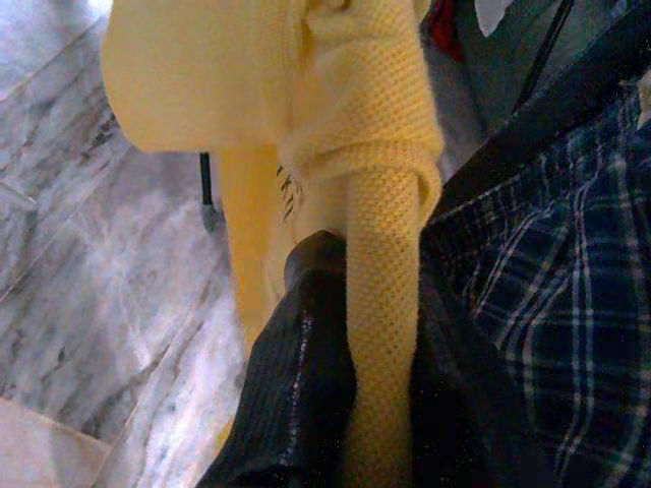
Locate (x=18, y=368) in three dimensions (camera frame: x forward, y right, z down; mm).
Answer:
(639, -475, 203)

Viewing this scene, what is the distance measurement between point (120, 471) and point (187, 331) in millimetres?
218

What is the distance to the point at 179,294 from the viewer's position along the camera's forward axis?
28.71 inches

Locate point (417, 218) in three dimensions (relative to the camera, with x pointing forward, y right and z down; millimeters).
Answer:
(62, 14, -3)

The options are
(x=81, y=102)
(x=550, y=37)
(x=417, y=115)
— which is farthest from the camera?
(x=81, y=102)

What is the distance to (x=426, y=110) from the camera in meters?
0.063

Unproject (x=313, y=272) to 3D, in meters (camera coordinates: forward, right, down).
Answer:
(0.067, -0.002, 0.006)

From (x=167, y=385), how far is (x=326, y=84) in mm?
697

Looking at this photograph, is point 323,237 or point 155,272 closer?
point 323,237

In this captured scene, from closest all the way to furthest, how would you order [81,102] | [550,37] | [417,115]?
[417,115]
[550,37]
[81,102]

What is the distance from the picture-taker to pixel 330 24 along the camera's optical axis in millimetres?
68

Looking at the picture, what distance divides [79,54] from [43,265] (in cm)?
51.7

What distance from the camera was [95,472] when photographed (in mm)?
598

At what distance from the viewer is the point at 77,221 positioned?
0.756m

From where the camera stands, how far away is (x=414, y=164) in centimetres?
6.1

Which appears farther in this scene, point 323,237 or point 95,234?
point 95,234

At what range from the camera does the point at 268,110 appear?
0.316ft

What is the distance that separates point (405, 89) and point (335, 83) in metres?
0.012

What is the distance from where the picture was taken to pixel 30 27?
0.938 metres

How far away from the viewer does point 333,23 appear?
6.8 cm

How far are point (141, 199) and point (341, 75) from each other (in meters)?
0.815
